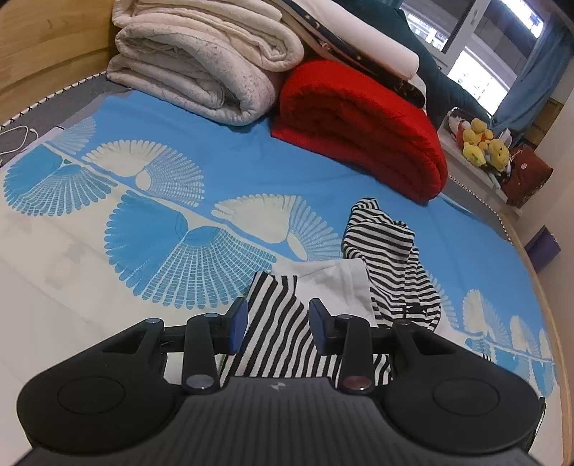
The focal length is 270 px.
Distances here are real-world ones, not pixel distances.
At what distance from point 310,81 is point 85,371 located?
679 mm

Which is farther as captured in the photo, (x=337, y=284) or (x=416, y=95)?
(x=416, y=95)

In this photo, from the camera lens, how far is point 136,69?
0.575 m

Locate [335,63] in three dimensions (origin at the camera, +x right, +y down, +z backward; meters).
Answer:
(0.148, -0.483, -0.608)

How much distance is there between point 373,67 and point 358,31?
4.46 inches

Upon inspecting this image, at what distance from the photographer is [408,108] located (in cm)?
61.7

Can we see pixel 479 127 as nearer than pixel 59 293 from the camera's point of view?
No

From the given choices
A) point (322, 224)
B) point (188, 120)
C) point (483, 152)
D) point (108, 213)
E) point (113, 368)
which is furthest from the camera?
point (483, 152)

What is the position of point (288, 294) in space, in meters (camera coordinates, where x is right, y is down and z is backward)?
(0.011, 0.076, -0.370)

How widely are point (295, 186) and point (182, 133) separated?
28.5 centimetres

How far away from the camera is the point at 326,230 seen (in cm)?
50.7

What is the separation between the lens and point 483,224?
37.89 inches

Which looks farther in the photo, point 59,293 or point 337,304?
point 337,304

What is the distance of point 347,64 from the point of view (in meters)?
0.612

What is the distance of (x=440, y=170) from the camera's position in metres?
0.676

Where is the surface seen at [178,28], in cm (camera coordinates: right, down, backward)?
(-26.3, -53.8, -48.5)

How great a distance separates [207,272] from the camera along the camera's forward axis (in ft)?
1.157

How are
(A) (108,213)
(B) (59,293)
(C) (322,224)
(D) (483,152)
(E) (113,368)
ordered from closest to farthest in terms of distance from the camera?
(E) (113,368)
(B) (59,293)
(A) (108,213)
(C) (322,224)
(D) (483,152)

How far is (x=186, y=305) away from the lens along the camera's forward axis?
311mm

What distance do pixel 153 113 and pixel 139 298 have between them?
0.491m

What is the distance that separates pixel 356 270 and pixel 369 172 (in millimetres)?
443

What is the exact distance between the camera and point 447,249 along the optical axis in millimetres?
664

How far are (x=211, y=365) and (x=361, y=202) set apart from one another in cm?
59.2
